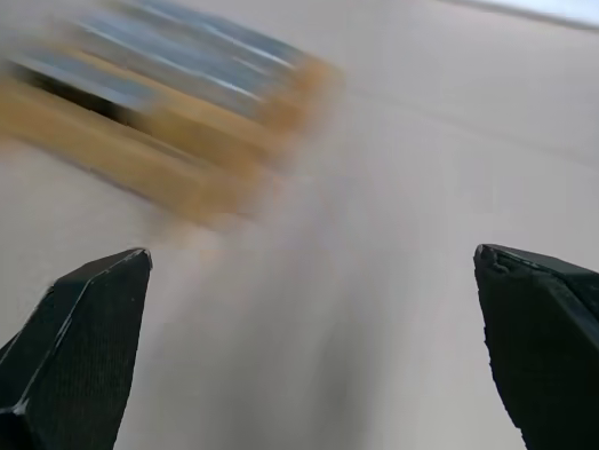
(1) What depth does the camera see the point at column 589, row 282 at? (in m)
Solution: 0.074 m.
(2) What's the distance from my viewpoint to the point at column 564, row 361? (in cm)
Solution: 7.0 cm.
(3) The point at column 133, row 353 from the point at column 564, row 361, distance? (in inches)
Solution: 2.9 in.
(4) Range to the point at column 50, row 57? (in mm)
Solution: 270 mm.
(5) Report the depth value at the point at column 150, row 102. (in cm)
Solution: 25.9 cm.
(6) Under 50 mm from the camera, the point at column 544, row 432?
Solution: No.
